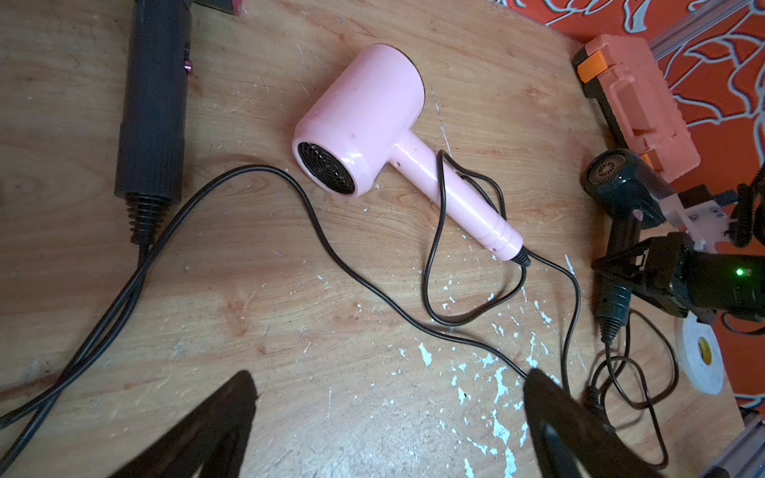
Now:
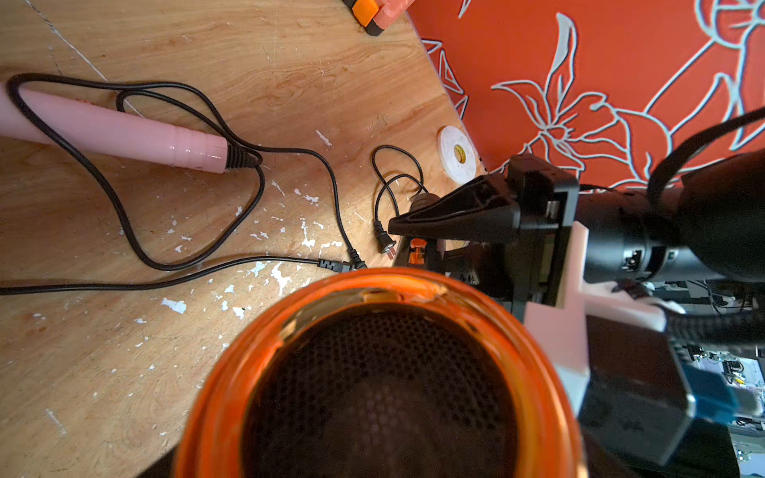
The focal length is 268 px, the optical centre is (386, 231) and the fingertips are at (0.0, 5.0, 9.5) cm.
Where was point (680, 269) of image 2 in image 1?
out of view
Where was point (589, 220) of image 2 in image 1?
out of view
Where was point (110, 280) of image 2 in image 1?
[401, 305]
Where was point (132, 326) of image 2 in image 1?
[396, 353]
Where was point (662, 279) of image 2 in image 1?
out of view
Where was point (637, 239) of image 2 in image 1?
out of view
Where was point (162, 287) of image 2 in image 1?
[424, 332]
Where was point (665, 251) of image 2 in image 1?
out of view
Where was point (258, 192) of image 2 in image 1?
[513, 289]
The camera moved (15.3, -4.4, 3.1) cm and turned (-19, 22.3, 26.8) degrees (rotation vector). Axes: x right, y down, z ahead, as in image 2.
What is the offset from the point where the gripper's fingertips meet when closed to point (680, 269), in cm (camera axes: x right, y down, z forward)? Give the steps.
In image 1: out of view, so can't triangulate
Depth by eye ≈ 16.6 cm
Right of the camera ≈ 18.2 cm
Down from the camera ≈ 2.2 cm
From the fingertips = (right, down, depth) - fingertips = (18.2, 2.2, 16.6) - (0.0, 5.0, 9.5) = (18.2, -2.8, 7.1) cm
Between the fingers? no
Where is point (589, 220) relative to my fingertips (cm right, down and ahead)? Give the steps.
In image 1: out of view, so can't triangulate
Depth by eye ≈ 16.5 cm
Right of the camera = (x - centre x) · depth / focal length = (589 - 386) · 16.5 / 268 = 12.5 cm
Down from the camera = (y - centre y) · depth / focal length = (220 - 231) · 16.5 / 268 = -0.7 cm
From the fingertips = (right, down, depth) - fingertips = (12.5, -0.7, 16.5) - (0.0, 5.0, 9.5) = (12.5, -5.7, 7.0) cm
Between the fingers? no
